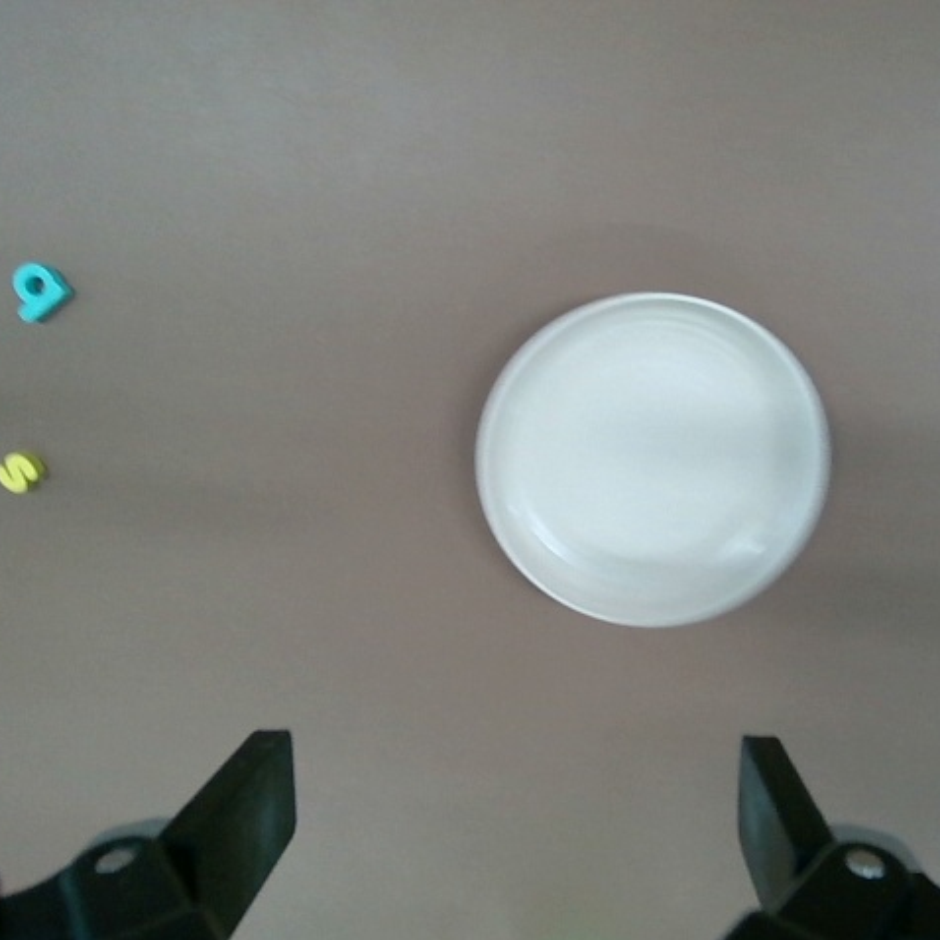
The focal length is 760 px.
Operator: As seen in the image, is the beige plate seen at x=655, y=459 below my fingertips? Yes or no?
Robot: No.
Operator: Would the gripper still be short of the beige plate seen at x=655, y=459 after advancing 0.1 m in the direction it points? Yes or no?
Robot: yes
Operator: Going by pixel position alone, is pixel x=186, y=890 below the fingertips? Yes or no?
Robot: Yes.
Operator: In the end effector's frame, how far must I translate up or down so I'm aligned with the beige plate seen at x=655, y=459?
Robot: The gripper should go 0.035 m up.
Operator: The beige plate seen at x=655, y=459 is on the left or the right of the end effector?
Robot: It's right for the beige plate seen at x=655, y=459.
